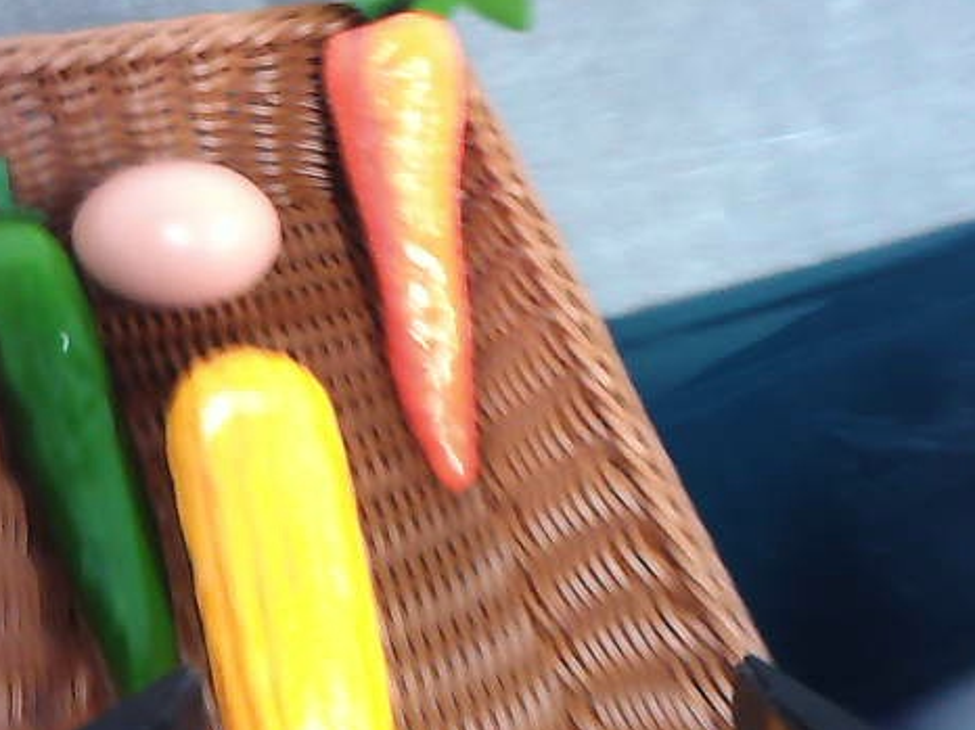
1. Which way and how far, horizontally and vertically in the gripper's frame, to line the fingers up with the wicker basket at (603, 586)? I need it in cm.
right: 3.8cm, down: 6.4cm
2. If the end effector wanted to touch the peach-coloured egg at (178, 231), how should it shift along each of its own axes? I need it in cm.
left: 8.7cm, up: 3.6cm, forward: 18.0cm
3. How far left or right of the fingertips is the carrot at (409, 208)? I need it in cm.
left: 2.0cm
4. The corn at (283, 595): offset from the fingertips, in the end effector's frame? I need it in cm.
left: 4.9cm, down: 4.5cm, forward: 10.8cm
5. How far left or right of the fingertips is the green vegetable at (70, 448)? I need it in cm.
left: 11.0cm
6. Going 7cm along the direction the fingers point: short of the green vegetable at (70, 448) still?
yes
